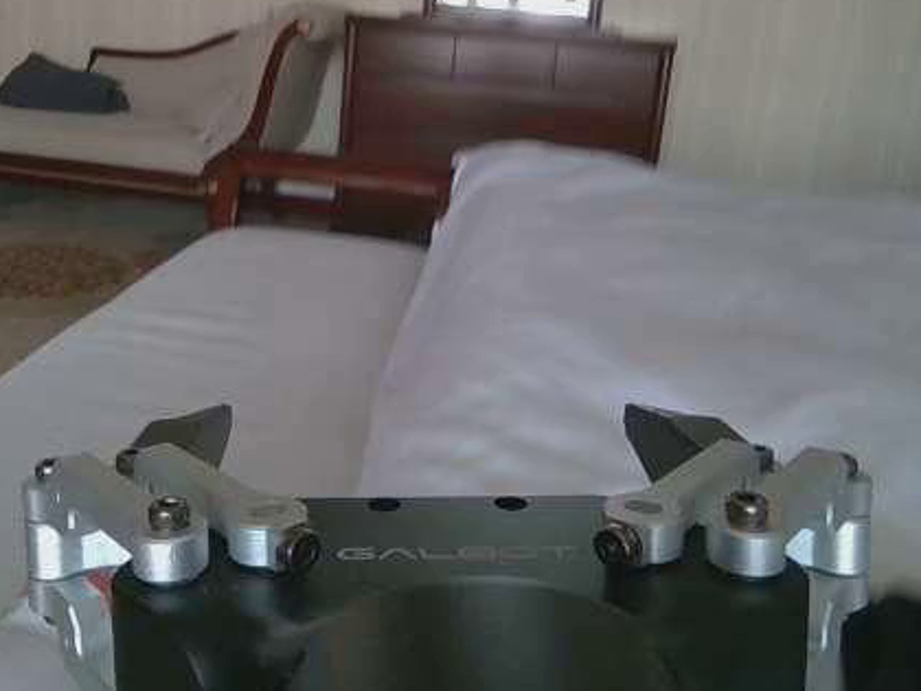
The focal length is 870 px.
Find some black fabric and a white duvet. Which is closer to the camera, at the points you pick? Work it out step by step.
Black fabric: pixel (40, 82), depth: about 340.2 cm
White duvet: pixel (902, 334), depth: about 74.7 cm
Comparison: 74.7 < 340.2
Closer: white duvet
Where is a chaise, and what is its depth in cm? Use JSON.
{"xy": [240, 91], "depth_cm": 299.0}
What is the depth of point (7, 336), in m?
2.153
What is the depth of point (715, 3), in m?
3.350
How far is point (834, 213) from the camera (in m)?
1.302
